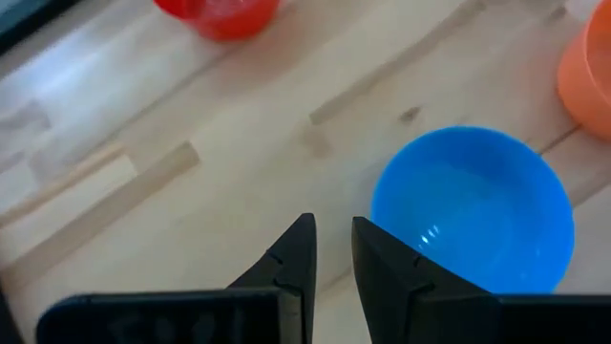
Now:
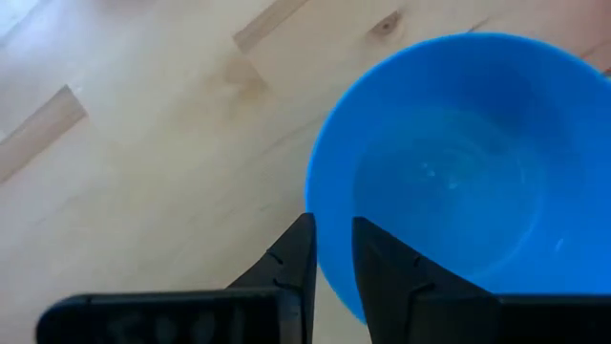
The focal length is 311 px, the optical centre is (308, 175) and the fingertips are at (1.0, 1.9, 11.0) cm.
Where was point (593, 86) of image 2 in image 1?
[539, 165]
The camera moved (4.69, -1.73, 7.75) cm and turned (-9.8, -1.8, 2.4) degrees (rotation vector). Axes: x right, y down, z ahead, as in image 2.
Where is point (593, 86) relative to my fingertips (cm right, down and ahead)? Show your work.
In image 1: (539, 165)
Lens distortion: small, but the parallax is too slight for a reliable depth
Depth by eye ≈ 11.3 cm
Right of the camera ≈ 10.5 cm
Down from the camera ≈ -3.3 cm
Offset = (right, down, depth) - fingertips = (10.5, -3.3, 11.3) - (1.0, 1.9, 11.0) = (9.5, -5.2, 0.3) cm
Between the fingers? no
